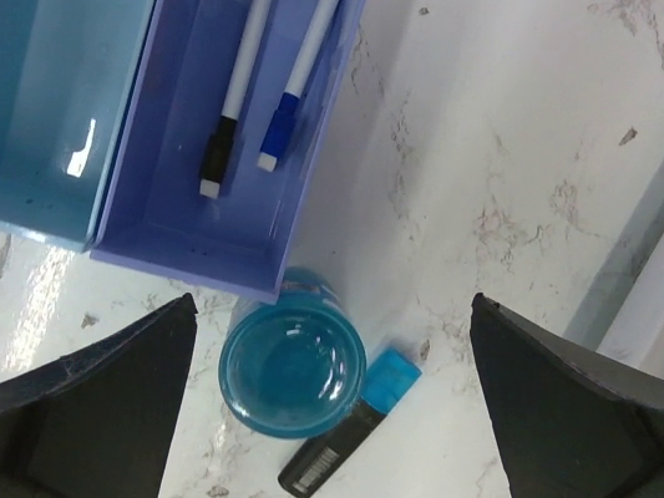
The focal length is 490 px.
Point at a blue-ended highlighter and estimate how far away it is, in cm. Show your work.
Location: (391, 376)
Opposite edges: (290, 493), (405, 359)
Apparent size = √((405 − 290)² + (493 − 359)²) = 177 px
Physical size ≈ 10.6 cm
Depth = focal length × physical size ÷ apparent size = 490 × 10.6 ÷ 177 = 29.3 cm
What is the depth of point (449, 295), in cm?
28.8
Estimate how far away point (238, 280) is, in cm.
20.2
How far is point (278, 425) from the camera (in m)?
0.213
